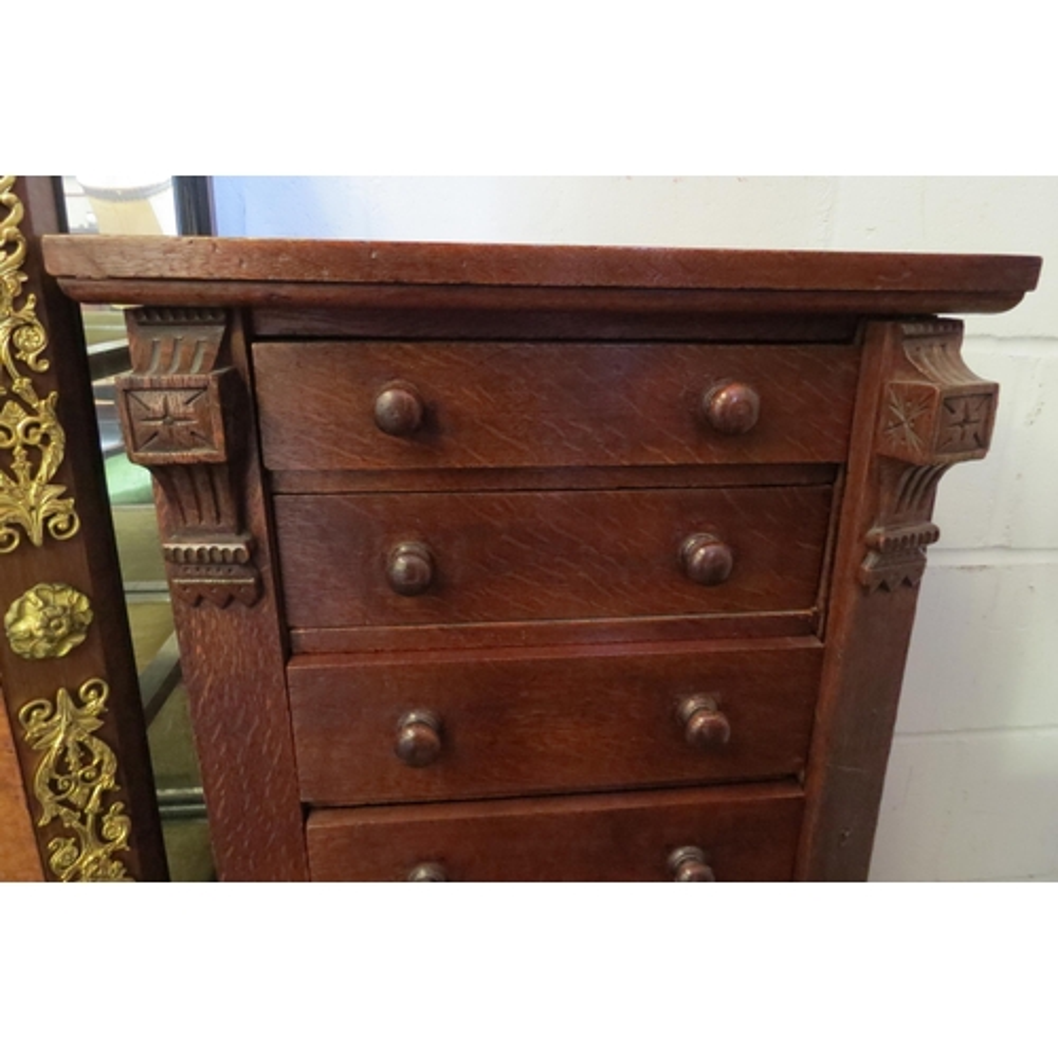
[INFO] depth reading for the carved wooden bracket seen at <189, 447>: 522 mm.
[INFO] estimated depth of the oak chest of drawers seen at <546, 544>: 598 mm.
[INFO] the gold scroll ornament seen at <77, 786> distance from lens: 641 mm.
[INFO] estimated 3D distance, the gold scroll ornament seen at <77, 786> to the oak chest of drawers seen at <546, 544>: 373 mm.
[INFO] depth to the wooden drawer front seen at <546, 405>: 566 mm.
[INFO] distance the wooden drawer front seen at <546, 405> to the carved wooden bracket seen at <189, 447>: 212 mm.
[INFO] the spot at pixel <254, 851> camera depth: 623 mm.
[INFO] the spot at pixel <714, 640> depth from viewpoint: 628 mm.
